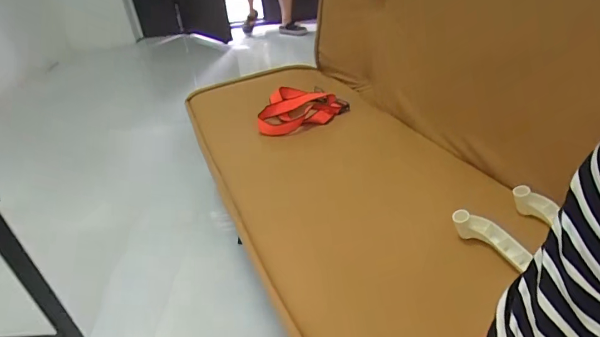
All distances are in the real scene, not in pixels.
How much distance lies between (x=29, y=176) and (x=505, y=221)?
1.813 metres

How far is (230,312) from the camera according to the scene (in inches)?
38.75

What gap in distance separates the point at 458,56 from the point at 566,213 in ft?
4.747

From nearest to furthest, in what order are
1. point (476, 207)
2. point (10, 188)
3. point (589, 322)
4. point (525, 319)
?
point (589, 322), point (525, 319), point (476, 207), point (10, 188)

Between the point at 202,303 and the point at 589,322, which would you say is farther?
the point at 202,303

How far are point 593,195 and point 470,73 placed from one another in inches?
58.79

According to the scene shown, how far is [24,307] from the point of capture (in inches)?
40.62

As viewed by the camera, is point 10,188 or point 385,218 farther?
point 10,188

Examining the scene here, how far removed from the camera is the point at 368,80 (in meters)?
1.410

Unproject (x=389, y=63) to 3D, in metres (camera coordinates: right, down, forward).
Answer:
(0.311, -0.367, 1.409)

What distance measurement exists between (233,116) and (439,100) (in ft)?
2.663

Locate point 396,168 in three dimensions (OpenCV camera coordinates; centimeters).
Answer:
(21.6, -0.1, 90.8)

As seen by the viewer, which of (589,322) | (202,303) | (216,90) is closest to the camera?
(589,322)

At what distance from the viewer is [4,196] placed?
177.6cm

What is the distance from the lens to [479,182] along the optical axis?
2.808ft

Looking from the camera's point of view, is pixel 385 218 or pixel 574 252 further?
pixel 385 218

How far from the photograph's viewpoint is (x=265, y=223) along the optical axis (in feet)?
2.625

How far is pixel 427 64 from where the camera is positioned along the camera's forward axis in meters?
1.505

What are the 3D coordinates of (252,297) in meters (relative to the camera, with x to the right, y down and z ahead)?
(-0.114, 0.315, 0.986)

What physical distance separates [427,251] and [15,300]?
101.5 centimetres

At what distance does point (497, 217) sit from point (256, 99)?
2.604 feet

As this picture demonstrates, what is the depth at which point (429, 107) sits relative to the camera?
1.565m

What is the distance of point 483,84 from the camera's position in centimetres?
159.0
